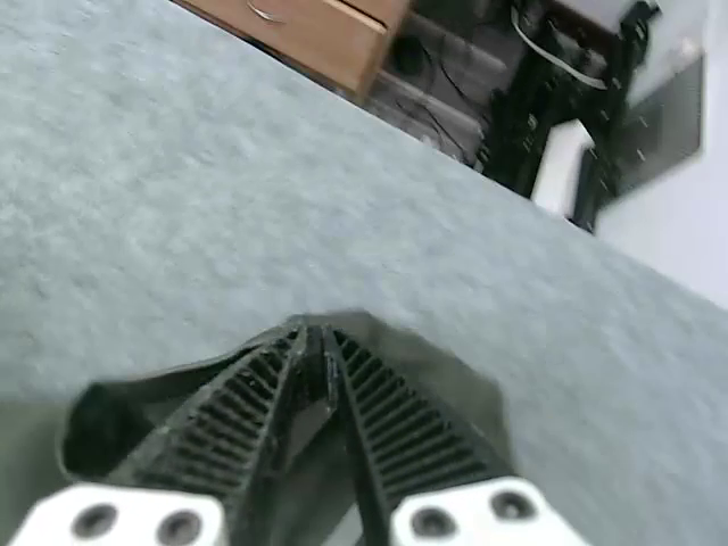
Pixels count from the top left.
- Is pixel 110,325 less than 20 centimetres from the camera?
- No.
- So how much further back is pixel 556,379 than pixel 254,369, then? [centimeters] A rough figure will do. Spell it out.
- Seventeen centimetres.
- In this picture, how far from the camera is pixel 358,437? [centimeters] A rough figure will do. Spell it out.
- Ten centimetres.
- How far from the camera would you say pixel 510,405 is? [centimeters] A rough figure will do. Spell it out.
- Twenty-seven centimetres.
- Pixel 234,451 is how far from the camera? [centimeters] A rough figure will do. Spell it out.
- Nine centimetres.
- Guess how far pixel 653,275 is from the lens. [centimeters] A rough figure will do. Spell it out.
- Thirty-two centimetres.
